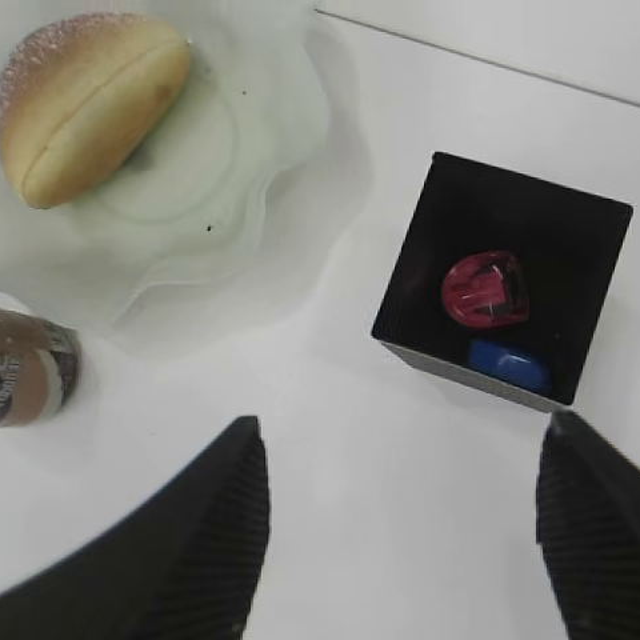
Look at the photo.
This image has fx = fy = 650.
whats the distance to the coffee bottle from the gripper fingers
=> Measured at the fingertips, my distance to the coffee bottle is 26 cm.
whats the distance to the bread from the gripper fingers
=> Measured at the fingertips, my distance to the bread is 28 cm.
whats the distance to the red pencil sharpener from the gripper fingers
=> Measured at the fingertips, my distance to the red pencil sharpener is 18 cm.
